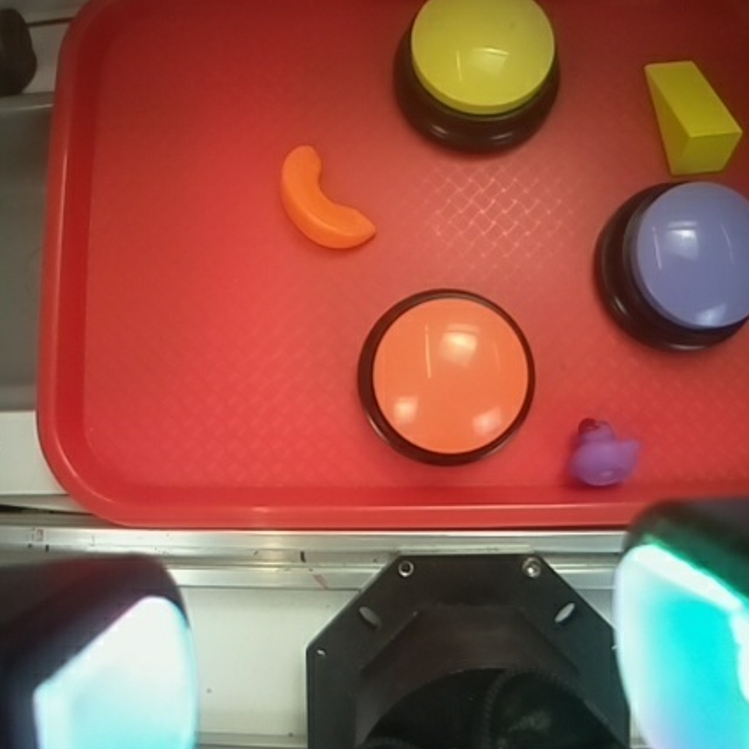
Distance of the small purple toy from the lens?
28.8 centimetres
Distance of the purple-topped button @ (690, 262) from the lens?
28.0 centimetres
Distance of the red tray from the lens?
30.5 centimetres
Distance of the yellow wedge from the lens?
29.8 centimetres
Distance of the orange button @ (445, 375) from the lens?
27.4 centimetres
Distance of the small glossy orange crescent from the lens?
30.1 centimetres
